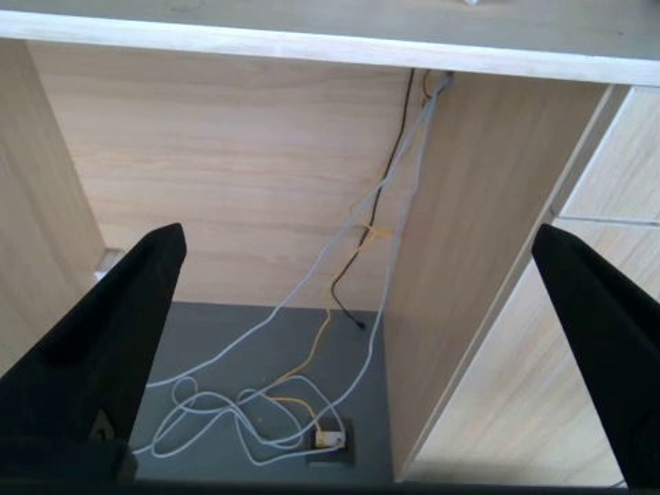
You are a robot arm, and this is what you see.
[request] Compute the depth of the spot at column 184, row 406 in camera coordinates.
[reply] 1.142 metres
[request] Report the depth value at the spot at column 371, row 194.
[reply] 1.041 metres
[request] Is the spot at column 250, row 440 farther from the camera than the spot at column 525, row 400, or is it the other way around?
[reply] the spot at column 250, row 440
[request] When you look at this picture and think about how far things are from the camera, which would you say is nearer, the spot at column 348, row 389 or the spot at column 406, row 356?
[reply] the spot at column 406, row 356
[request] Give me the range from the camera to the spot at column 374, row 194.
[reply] 1.040 metres
